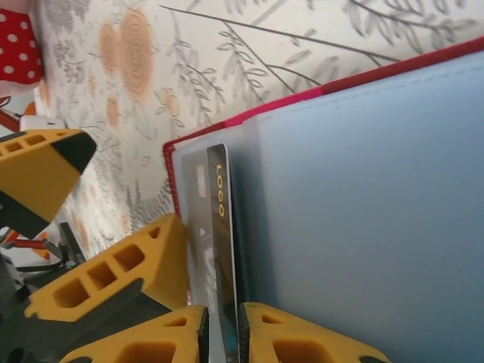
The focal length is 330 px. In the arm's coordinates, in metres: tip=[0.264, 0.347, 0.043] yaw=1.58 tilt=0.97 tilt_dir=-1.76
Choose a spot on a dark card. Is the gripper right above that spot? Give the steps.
Dark card: pixel (217, 242)
Where the gripper would land: (270, 299)
Gap right in the image ~ -0.020 m
Gap up in the image ~ 0.013 m
Image right, in the arm's axes = (cos(yaw), sin(yaw)) = (cos(1.58), sin(1.58)) = (-0.009, 1.000)
Image up, in the arm's axes = (-sin(yaw), cos(yaw)) = (-1.000, -0.009)
Move = gap right * image right + gap up * image up = -0.020 * (-0.009, 1.000) + 0.013 * (-1.000, -0.009) = (-0.013, -0.020) m
Target = tip + move = (0.264, 0.347) + (-0.013, -0.020) = (0.251, 0.327) m
Length of the move = sqrt((-0.013)**2 + (-0.020)**2) = 0.024 m
Lined up (within 0.02 m)? 0.024 >= 0.02, so no
